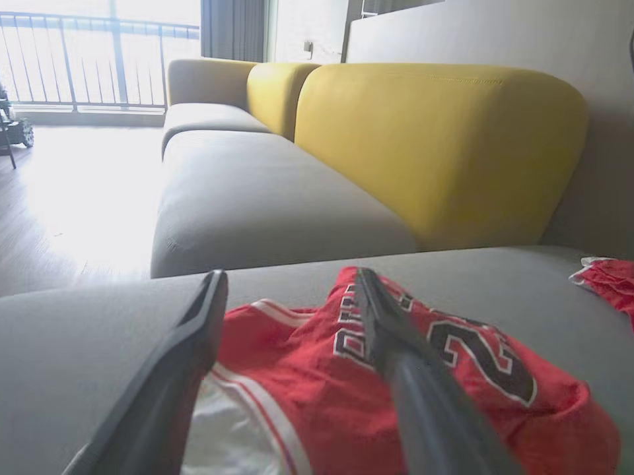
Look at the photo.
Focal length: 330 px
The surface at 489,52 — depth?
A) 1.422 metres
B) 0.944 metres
B
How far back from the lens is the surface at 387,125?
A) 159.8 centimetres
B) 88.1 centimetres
B
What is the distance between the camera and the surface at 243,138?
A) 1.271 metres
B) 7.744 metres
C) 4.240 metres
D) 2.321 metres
A
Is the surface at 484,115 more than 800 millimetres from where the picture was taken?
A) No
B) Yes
A
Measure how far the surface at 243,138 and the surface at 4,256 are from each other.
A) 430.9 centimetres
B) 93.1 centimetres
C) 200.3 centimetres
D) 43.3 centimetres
B
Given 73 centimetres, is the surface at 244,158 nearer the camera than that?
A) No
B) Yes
A
